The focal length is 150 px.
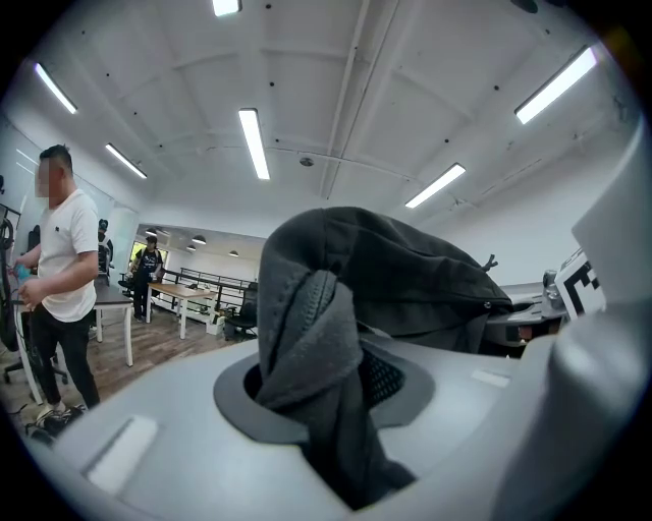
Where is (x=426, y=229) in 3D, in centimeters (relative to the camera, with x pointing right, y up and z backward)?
(303.9, 85.0, -395.7)

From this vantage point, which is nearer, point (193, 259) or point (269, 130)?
point (269, 130)

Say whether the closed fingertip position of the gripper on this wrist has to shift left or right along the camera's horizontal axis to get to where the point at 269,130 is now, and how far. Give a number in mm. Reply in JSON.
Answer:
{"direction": "left", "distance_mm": 928}

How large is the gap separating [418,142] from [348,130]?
116.1 centimetres

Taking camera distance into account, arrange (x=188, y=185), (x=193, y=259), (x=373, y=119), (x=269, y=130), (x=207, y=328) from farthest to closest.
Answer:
1. (x=193, y=259)
2. (x=188, y=185)
3. (x=207, y=328)
4. (x=269, y=130)
5. (x=373, y=119)

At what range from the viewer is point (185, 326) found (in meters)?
2.402

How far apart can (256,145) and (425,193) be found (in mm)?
2658

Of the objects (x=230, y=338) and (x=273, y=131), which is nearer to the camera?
(x=273, y=131)

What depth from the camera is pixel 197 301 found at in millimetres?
2995

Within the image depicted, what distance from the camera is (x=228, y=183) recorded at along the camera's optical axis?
3.472 m

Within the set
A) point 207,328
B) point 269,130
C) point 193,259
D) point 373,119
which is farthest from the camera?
point 193,259

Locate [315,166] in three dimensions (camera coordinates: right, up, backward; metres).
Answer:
(-0.146, 1.953, -2.967)

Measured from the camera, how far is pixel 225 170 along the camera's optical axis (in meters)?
3.202

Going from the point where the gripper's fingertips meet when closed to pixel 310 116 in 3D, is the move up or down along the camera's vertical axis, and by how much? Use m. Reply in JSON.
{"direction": "up", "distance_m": 2.240}

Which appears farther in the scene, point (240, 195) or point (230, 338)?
point (240, 195)

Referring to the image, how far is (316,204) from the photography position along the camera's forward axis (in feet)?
12.380

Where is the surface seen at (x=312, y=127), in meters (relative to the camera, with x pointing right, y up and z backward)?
(-0.163, 2.147, -2.067)

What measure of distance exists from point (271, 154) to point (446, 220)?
438.6 centimetres

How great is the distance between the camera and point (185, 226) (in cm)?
315.8

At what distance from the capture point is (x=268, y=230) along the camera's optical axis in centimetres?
348.2

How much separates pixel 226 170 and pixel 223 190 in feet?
1.760

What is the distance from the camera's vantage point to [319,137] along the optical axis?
88.68 inches

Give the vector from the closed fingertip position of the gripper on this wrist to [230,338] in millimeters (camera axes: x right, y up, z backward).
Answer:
(-1794, -1514, -2441)

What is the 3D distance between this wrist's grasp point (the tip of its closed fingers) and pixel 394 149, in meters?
3.080

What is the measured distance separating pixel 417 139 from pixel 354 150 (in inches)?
41.76

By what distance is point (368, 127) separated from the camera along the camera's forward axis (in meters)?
1.895

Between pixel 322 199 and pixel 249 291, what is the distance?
281.4cm
